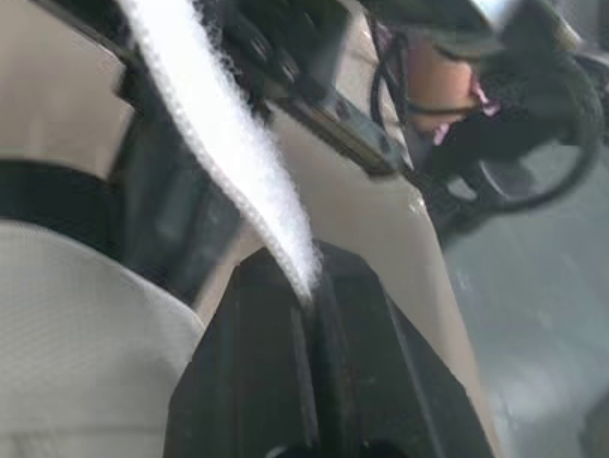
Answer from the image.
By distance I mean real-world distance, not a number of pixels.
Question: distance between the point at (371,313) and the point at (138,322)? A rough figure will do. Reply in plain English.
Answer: Around 5 centimeters, point to point.

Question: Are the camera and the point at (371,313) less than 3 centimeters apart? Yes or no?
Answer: No.

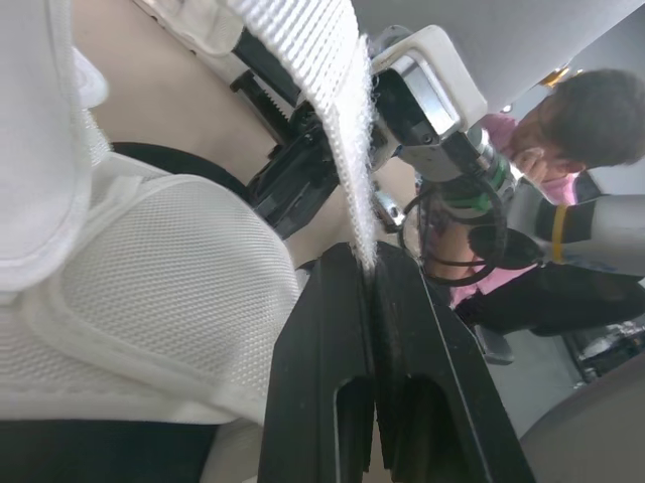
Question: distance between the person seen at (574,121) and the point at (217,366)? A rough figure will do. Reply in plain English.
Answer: Around 87 centimeters, point to point.

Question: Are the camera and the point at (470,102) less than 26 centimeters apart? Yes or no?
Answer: Yes.

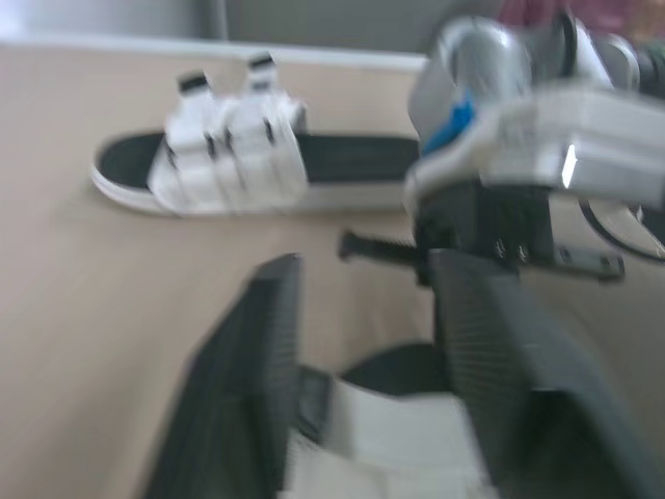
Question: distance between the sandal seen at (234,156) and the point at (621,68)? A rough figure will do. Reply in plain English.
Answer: Around 24 centimeters, point to point.

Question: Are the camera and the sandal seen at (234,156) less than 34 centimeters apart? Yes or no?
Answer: Yes.

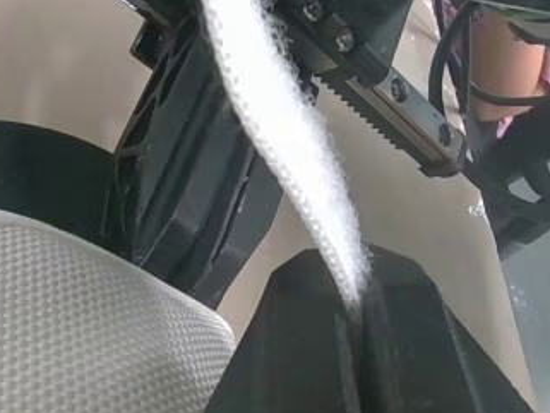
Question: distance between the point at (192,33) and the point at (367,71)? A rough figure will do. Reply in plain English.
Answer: Around 4 centimeters, point to point.

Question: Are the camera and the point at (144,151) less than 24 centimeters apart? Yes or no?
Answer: Yes.

